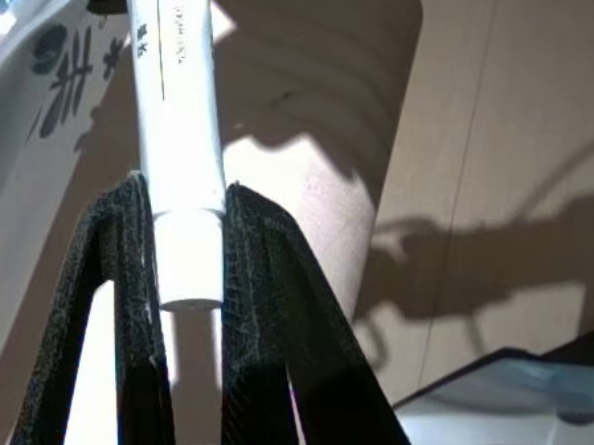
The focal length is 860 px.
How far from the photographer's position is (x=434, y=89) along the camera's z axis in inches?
47.42

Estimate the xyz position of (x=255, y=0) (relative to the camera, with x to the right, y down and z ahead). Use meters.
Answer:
(-0.017, -0.083, 0.327)

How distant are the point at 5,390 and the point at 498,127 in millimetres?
1013

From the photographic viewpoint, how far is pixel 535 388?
83.1 cm

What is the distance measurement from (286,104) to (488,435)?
1.872 feet

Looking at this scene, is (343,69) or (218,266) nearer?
(218,266)

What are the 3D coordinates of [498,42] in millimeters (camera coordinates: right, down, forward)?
(257, -241, 1244)

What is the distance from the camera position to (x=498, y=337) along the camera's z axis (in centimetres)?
110.0

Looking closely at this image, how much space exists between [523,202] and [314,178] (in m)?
0.902

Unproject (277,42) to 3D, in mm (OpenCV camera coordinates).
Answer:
(-9, -66, 322)

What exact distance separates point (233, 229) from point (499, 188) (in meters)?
1.084

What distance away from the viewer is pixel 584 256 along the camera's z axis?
115.4cm

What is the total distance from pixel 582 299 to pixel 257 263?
1083 millimetres

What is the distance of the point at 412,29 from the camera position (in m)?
0.351

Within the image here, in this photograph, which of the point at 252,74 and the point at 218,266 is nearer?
the point at 218,266

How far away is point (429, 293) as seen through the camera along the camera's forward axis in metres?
1.108

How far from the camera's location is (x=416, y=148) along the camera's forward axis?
1.171 metres

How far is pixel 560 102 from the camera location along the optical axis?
122.5 cm

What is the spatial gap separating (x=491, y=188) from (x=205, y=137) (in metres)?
1.077

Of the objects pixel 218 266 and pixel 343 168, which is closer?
pixel 218 266

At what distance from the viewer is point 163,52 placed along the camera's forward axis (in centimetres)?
12.3
